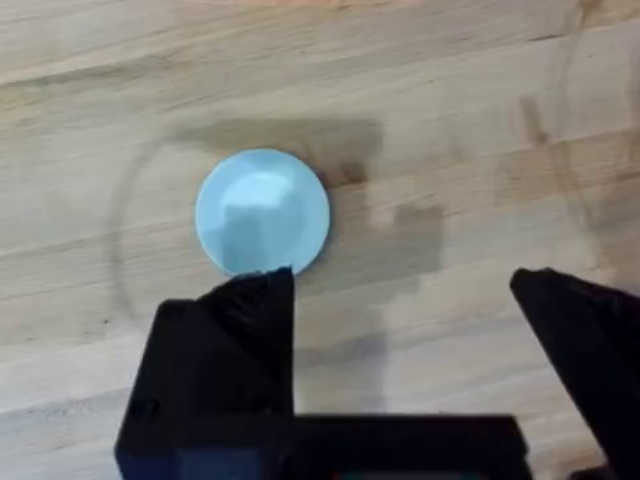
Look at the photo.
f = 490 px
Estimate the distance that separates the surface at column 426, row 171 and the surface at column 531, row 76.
0.122 m
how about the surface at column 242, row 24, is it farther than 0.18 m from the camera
yes
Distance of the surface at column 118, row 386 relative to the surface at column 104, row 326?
0.057 m
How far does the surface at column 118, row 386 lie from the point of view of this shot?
0.427 m
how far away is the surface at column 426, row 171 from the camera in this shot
0.435 m
